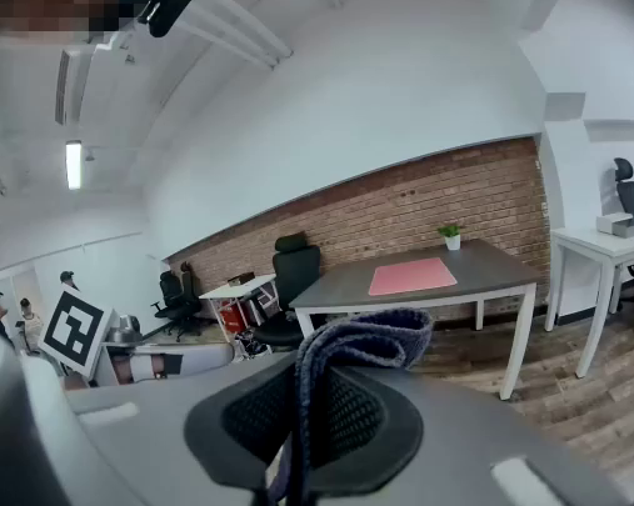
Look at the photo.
Camera-to-point at x=464, y=374 range? No need to be exact. That's 3 feet.
Where along the depth axis is the point at x=248, y=253, counting from the camera? No need to be exact. 7 feet, roughly.
please estimate depth for the point at x=255, y=105
No need to be exact. About 5 feet from the camera.
how far the point at x=211, y=118 from the point at x=274, y=104
No need to be exact. They're about 3 feet apart.
Is the point at x=423, y=155 nearer to the point the photo was taken from than the point at x=191, y=369? Return a boolean. false
What's the distance from my viewpoint to the point at x=211, y=118? No need to be exact. Close to 6 feet.
